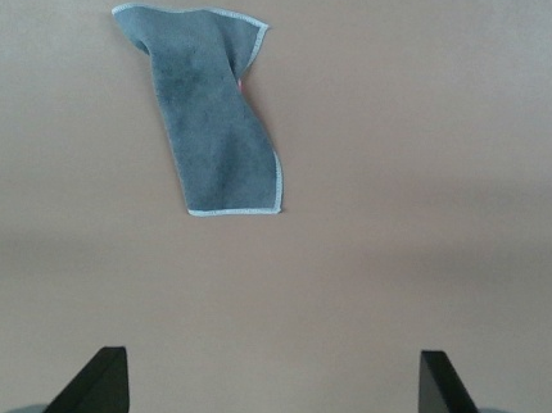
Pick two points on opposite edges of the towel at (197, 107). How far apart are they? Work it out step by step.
True size: about 22.8 cm
Endpoints: (189, 10), (208, 216)
Size in the image = sqrt((208 - 189)^2 + (216 - 10)^2) = 207 px
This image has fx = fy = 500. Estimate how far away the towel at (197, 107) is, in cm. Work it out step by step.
Depth = focal length * true size / size in the image = 500 * 22.8 / 207 = 55.1 cm
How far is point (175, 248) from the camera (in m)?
0.586
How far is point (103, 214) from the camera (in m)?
0.575
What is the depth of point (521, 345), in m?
0.626
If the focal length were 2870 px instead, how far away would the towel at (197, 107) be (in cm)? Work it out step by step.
Depth = focal length * true size / size in the image = 2870 * 22.8 / 207 = 316.1 cm
